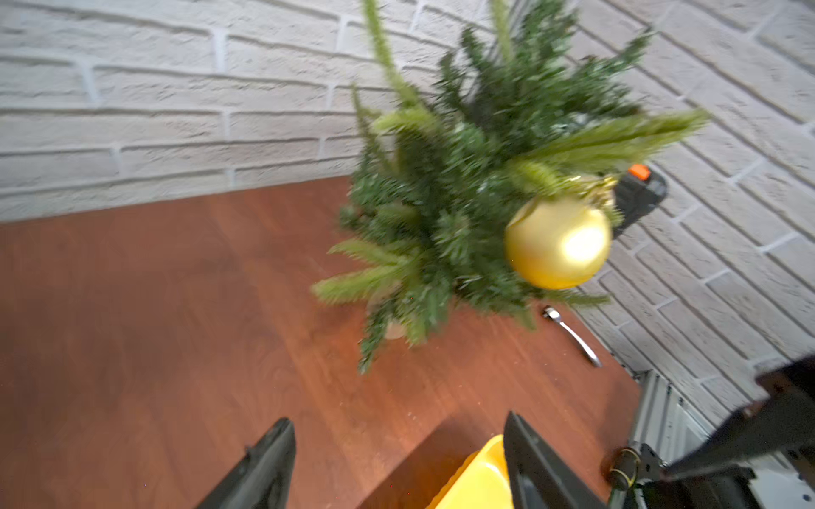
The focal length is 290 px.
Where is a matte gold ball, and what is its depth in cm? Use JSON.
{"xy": [558, 234], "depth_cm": 16.7}
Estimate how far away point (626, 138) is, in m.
0.179
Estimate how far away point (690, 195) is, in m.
0.536
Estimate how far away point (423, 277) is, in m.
0.270
